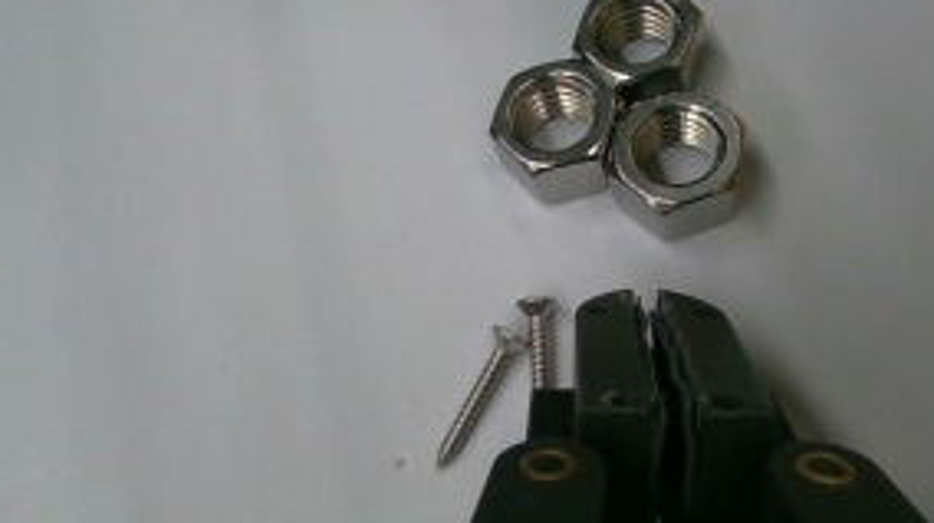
**Question:** I'm wondering whether the nut @ (554, 97) is less wide than 3.3 cm.
**Answer:** yes

**Question:** Please report the distance between the lens and the screw @ (511, 343). Reply in plain English.
**Answer:** Maybe 11.8 cm.

